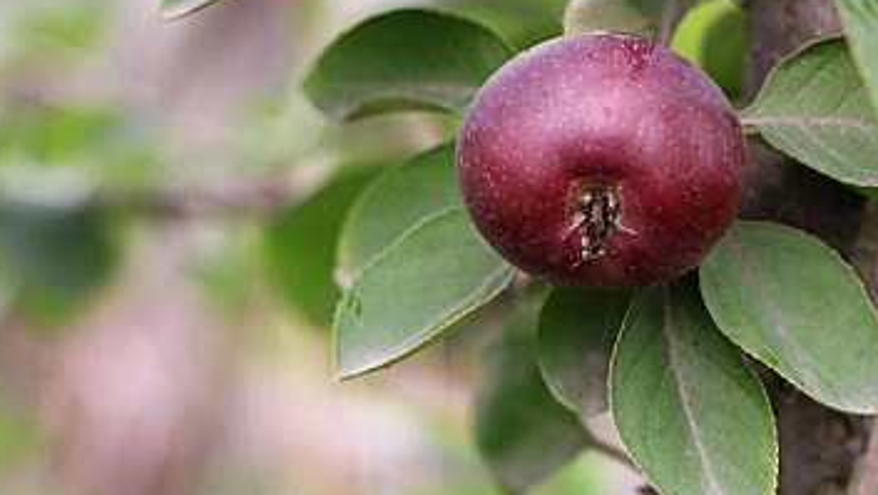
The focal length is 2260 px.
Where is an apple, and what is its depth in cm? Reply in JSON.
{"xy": [600, 162], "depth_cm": 40.0}
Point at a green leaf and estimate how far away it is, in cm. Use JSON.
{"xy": [695, 421], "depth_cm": 41.1}
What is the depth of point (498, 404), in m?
0.556
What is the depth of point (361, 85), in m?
0.500
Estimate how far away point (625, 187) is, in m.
0.399
